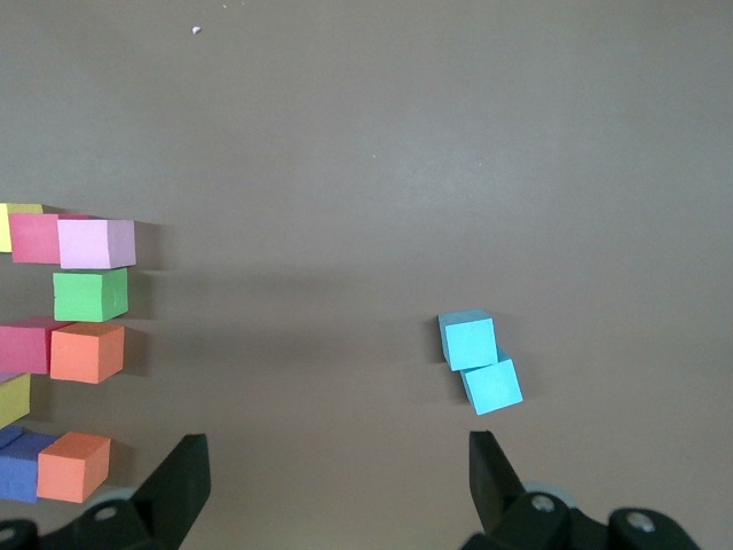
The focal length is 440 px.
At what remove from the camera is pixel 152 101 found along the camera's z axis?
22.15 inches

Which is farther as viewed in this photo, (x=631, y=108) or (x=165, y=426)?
(x=165, y=426)

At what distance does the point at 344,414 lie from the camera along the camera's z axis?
0.619 metres

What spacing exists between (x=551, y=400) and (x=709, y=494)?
10.80 inches

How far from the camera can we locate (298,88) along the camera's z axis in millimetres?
561

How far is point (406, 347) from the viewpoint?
1.990 feet

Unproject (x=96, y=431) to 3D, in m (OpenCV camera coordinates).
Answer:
(-0.387, 0.220, 0.625)

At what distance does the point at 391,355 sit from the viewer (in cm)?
60.8

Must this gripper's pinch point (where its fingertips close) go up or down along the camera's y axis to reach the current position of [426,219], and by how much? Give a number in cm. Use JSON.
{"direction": "up", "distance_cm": 13.5}

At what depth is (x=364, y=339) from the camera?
605mm

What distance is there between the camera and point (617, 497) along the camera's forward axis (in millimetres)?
634

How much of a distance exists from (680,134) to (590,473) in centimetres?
47.8

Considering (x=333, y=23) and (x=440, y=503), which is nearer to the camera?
(x=333, y=23)

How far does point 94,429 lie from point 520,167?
0.689 meters

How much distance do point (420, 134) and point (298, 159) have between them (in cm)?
16.1

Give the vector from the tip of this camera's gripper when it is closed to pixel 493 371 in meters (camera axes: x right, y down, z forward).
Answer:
(0.166, 0.059, 0.390)

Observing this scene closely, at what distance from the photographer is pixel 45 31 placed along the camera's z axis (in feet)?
1.808

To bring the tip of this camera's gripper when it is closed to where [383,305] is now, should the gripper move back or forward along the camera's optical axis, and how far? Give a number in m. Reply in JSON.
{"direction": "forward", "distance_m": 0.435}

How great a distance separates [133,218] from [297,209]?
21.8 centimetres

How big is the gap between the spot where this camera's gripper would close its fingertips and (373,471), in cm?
51.5

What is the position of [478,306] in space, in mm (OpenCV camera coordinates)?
(147, 40, 598)

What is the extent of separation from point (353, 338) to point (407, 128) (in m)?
0.285

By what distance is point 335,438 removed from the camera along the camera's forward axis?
624 mm

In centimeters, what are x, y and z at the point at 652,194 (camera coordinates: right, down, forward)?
(37.2, -10.9, 57.7)

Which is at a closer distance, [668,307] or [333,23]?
[333,23]
